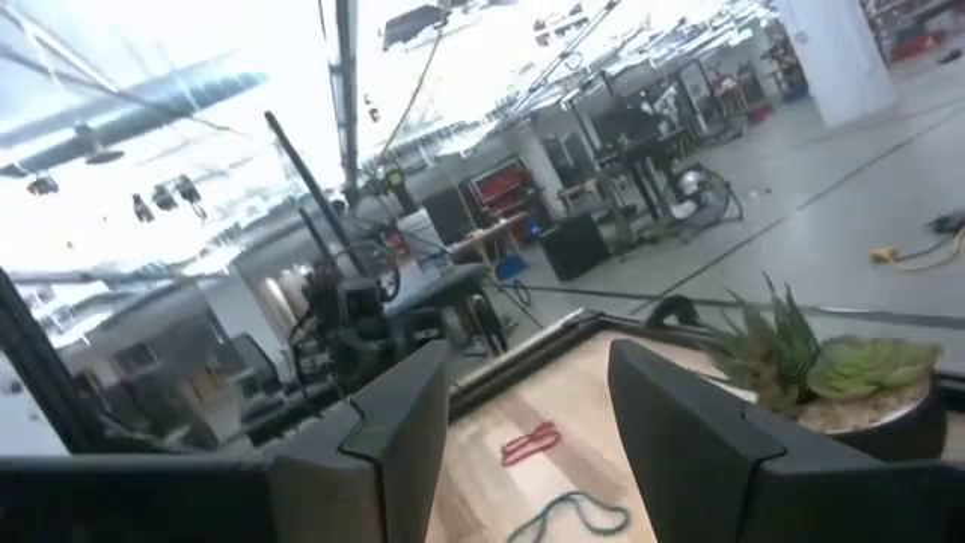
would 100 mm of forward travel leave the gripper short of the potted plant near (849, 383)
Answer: Yep
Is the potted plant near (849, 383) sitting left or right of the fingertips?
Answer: Right
